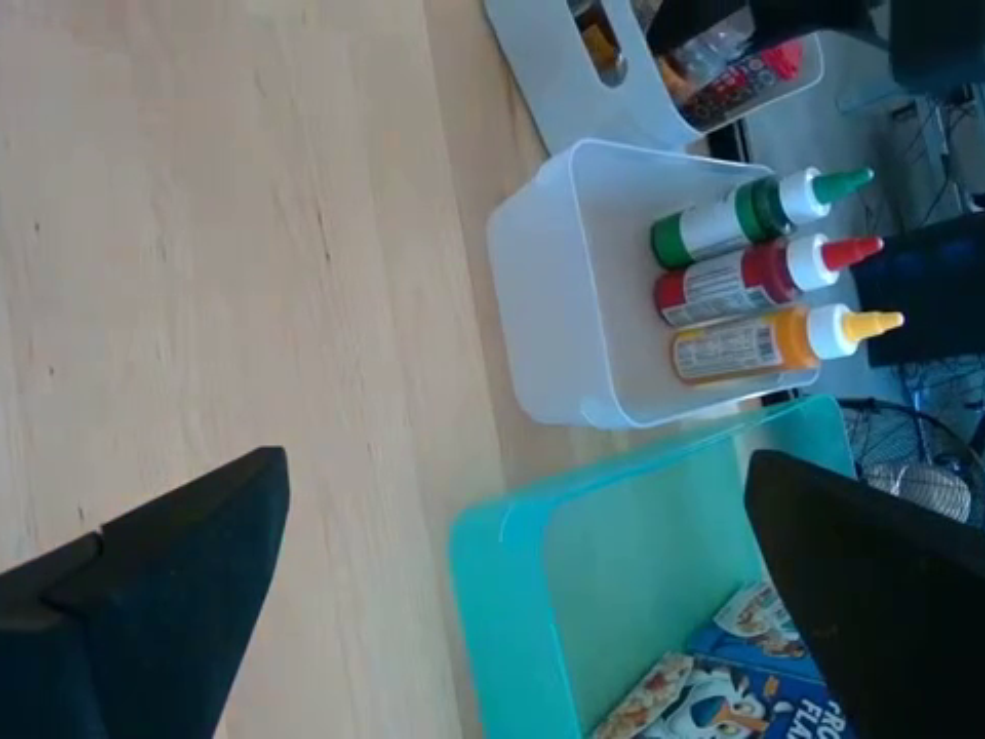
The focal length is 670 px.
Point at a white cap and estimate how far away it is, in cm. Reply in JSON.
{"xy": [815, 276], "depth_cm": 33.7}
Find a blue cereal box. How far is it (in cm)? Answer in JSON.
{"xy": [750, 637], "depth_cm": 35.8}
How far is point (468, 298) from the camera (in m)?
0.320
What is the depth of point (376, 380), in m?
0.282
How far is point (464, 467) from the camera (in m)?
0.303
